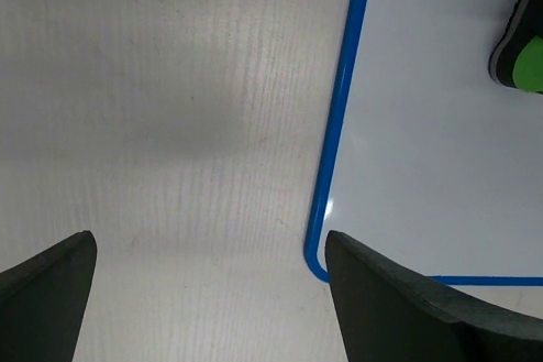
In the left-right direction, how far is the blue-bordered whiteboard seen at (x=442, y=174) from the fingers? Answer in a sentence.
The arm's lateral step to align the jaws with the blue-bordered whiteboard is 12.1 cm to the right.
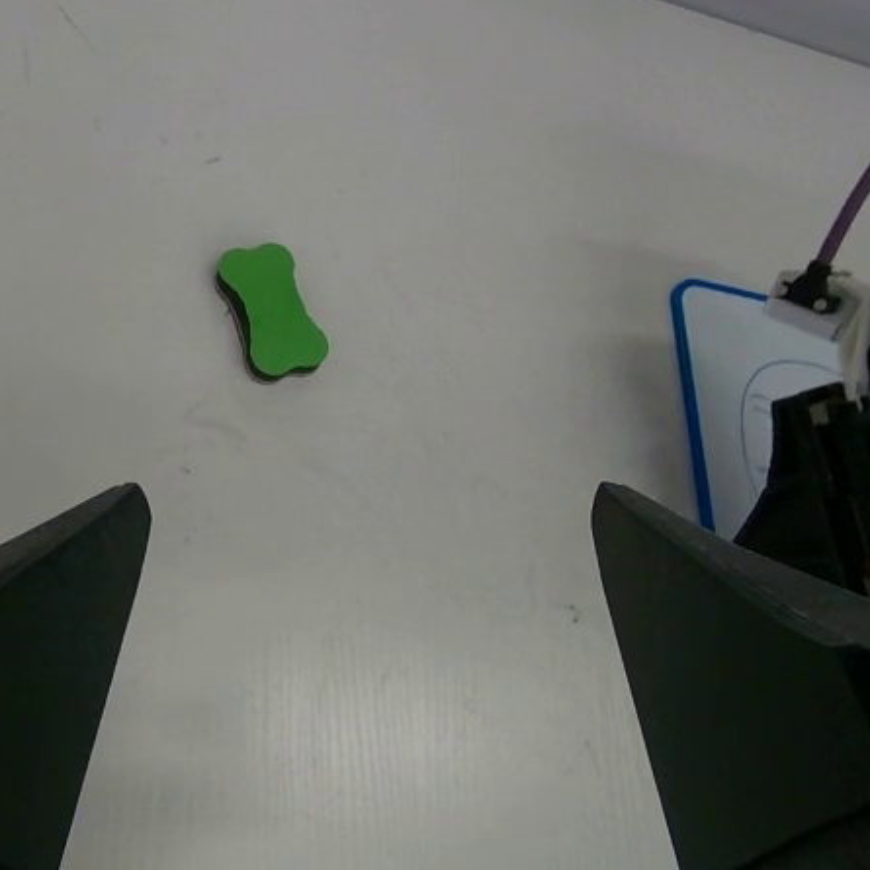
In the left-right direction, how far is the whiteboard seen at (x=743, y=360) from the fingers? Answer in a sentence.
The arm's lateral step to align the jaws with the whiteboard is 23.9 cm to the right.
